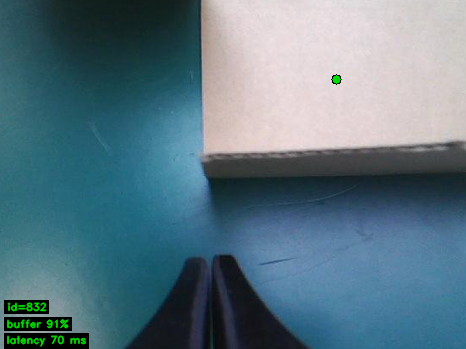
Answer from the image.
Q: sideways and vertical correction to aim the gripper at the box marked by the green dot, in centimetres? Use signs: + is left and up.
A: -5.7, +4.6
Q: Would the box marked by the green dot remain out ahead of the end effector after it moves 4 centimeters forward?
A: yes
